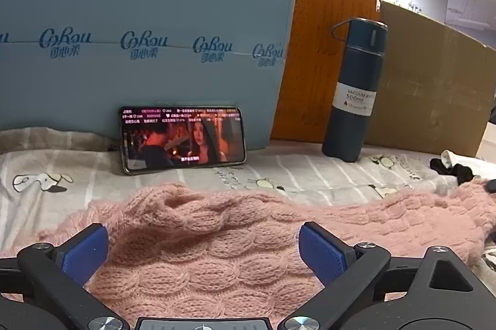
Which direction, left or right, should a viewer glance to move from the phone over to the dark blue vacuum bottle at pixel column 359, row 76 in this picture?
right
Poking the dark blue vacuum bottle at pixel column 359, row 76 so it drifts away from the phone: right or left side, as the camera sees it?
left
